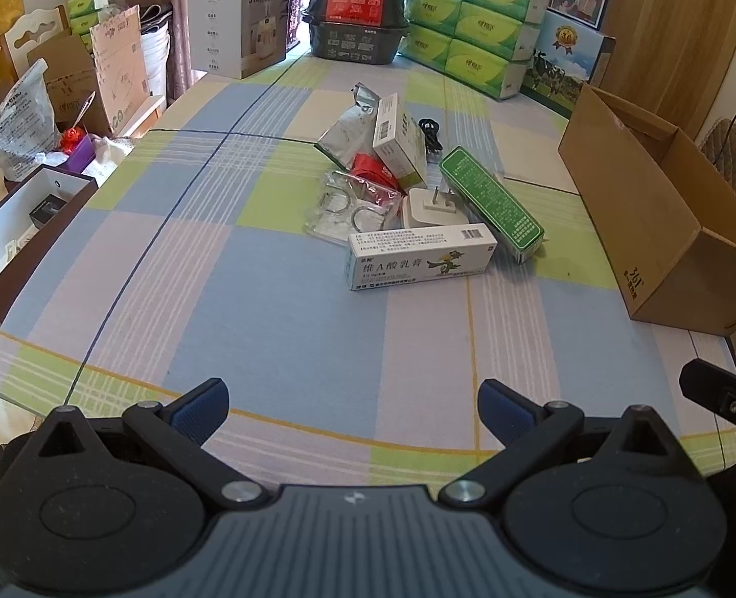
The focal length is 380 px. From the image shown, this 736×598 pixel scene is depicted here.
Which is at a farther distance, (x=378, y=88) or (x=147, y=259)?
(x=378, y=88)

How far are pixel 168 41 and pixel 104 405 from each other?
5.364 feet

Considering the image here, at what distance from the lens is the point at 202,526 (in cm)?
4.9

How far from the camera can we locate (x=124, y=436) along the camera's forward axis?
7.8 centimetres

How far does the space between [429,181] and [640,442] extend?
1.300ft

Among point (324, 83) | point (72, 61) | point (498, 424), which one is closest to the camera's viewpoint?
point (498, 424)

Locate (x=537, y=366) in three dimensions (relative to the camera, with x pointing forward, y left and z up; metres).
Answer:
(0.285, -0.138, -0.055)

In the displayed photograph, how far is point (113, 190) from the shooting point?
35.3cm

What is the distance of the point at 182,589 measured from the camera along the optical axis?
0.117ft

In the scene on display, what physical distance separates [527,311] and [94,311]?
374mm

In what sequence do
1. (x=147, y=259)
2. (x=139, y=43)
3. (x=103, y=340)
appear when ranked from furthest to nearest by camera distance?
1. (x=139, y=43)
2. (x=147, y=259)
3. (x=103, y=340)

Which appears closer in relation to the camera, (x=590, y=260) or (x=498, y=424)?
(x=498, y=424)

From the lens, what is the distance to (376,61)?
641 millimetres

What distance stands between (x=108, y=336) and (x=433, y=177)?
38.1 centimetres

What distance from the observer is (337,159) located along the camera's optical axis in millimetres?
377

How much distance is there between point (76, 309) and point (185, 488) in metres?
0.292

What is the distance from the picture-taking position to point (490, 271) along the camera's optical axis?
34.5 cm

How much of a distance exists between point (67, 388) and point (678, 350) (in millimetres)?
575

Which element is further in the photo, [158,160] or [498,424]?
[158,160]

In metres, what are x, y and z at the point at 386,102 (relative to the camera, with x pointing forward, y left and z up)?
(0.414, -0.024, 0.235)

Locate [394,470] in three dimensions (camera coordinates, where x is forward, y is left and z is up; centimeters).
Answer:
(22.3, -1.7, -10.8)

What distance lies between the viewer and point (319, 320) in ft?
0.940

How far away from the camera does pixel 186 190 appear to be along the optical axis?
36.5 centimetres
